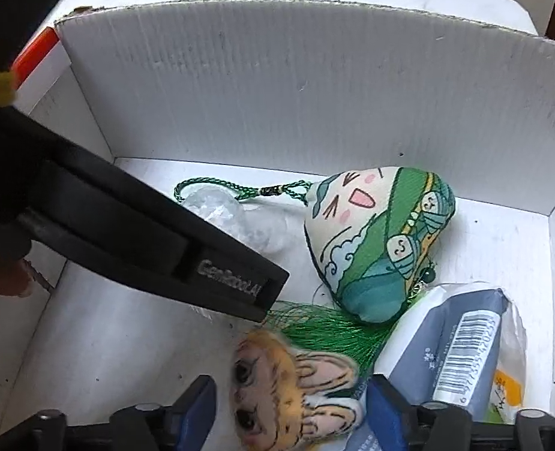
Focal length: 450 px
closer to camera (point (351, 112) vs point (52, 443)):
Point (52, 443).
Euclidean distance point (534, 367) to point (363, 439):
10.0 cm.
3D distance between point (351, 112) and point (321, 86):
2.0 cm.
